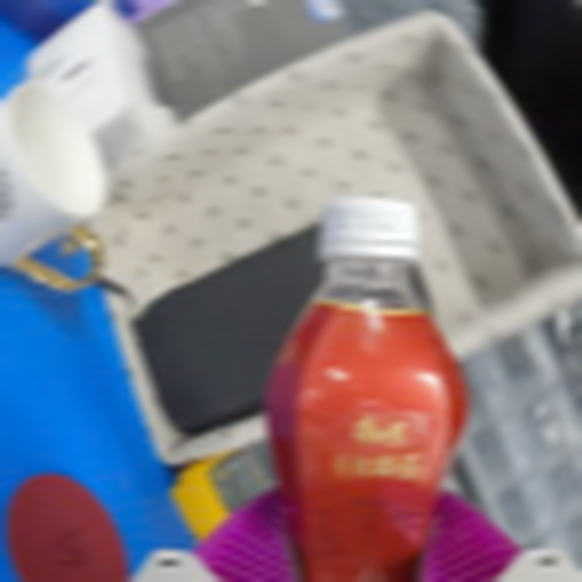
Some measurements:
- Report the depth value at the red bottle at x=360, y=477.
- 9.9 cm
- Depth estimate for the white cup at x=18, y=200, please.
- 19.9 cm
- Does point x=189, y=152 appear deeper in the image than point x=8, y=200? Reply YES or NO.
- YES
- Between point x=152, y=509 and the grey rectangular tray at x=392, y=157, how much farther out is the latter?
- 10.2 cm
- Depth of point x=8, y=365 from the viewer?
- 23.3 cm
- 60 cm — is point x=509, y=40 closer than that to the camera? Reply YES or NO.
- YES
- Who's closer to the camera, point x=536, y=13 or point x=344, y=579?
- point x=344, y=579
